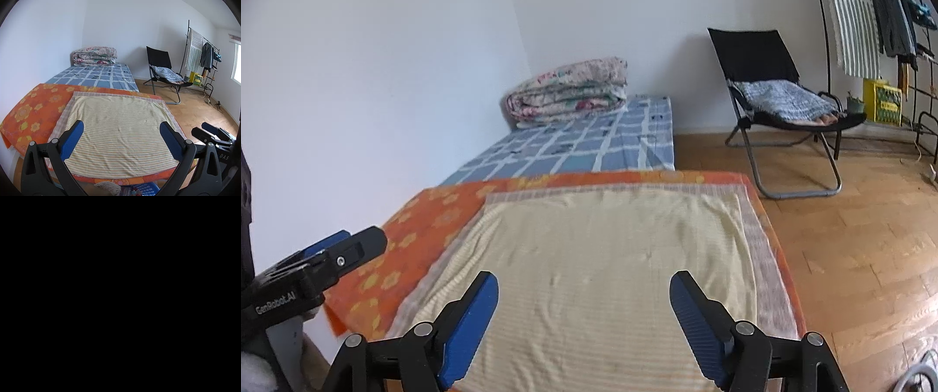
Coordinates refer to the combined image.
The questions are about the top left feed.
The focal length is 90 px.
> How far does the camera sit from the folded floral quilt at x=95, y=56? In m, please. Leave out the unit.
1.33
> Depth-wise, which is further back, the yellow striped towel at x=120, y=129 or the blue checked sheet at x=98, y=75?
blue checked sheet
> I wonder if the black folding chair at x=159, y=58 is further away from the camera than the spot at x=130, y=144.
yes
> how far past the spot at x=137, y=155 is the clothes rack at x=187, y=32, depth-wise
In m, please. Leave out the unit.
0.90
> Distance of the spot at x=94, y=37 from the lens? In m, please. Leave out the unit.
1.55
